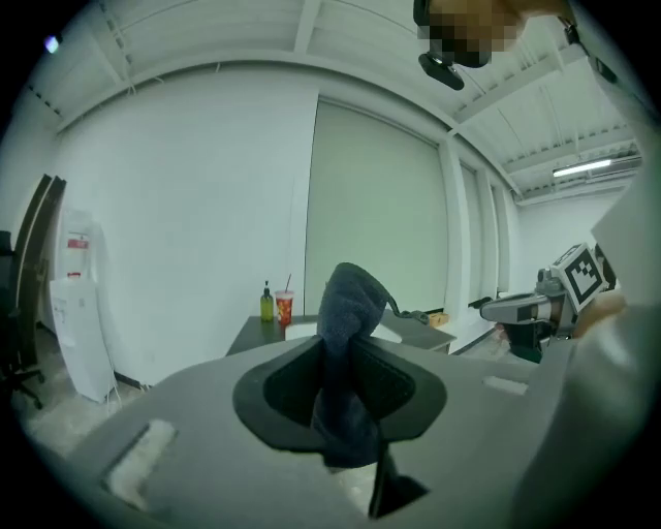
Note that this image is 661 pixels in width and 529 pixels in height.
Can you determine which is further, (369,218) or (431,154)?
(431,154)

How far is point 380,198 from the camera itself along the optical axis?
4.017ft

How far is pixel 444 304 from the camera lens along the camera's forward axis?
1455mm

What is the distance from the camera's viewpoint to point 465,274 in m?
1.336

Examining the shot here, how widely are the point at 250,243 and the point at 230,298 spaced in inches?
12.55

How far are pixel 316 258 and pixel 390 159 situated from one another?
1162 millimetres

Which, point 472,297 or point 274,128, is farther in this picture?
point 472,297

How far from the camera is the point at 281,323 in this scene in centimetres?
64.4

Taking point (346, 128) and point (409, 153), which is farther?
point (409, 153)

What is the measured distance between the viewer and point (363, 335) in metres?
0.102

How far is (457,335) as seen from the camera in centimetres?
128.7

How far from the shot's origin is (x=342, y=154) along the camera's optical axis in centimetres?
112.8

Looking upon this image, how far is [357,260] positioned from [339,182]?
62.3 centimetres

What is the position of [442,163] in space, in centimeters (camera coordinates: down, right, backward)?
(-116.3, 133.9, -145.6)

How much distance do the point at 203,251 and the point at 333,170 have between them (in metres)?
1.036

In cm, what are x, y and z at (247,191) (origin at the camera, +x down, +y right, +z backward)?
(-38.9, -47.2, -77.7)

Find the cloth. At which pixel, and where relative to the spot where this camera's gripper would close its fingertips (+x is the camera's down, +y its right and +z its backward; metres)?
(346, 309), offset (-0.020, 0.003, 0.006)

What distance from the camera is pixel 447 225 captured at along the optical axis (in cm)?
147.1
